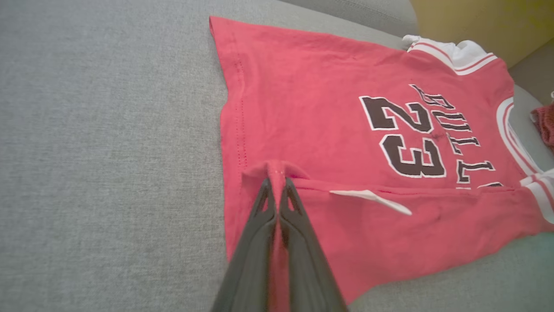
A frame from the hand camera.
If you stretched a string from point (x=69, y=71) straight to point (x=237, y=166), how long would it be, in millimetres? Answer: 149
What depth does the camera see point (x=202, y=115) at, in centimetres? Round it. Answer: 16
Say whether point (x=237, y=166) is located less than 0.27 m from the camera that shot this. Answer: yes
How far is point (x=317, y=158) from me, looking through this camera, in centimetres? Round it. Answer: 17
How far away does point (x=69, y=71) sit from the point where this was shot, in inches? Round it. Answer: 6
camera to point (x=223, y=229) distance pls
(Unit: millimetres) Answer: 134
